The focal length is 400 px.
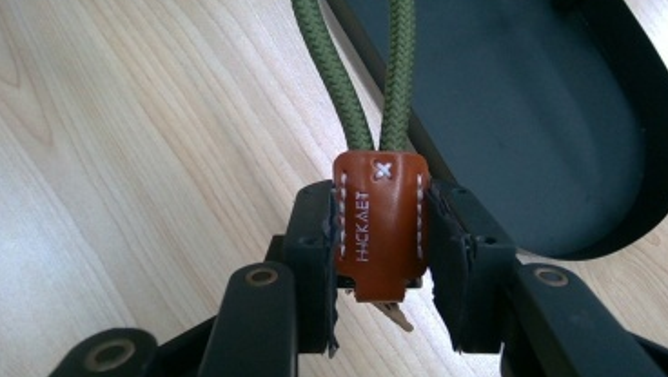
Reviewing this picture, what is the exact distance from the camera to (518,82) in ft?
0.839

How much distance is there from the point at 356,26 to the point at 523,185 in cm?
14.3

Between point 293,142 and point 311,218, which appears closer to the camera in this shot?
point 311,218

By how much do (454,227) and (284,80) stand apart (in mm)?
192

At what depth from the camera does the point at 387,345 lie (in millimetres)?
228

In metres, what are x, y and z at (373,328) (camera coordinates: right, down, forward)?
(0.023, 0.082, 0.229)

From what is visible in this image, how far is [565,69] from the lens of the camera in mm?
259

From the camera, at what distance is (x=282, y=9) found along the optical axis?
25.0cm

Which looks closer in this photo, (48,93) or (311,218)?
(311,218)

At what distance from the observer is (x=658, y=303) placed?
0.802 ft

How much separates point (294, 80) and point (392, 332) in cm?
16.3

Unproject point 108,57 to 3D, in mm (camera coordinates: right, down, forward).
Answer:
(-135, -78, 238)

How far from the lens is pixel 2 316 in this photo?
0.216 metres

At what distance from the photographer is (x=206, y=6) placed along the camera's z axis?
0.810 feet

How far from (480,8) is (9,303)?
1.091 feet

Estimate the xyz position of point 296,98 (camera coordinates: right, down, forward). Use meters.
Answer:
(-0.023, -0.055, 0.243)

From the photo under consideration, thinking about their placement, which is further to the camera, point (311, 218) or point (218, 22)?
point (218, 22)

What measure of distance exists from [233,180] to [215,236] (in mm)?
34

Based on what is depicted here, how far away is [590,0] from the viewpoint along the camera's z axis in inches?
9.93

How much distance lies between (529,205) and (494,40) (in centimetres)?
11.2

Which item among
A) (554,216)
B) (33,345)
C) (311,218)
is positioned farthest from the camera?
(554,216)

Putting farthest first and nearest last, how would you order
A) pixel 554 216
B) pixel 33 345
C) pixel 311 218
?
pixel 554 216, pixel 33 345, pixel 311 218

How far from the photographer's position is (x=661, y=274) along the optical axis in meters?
0.247
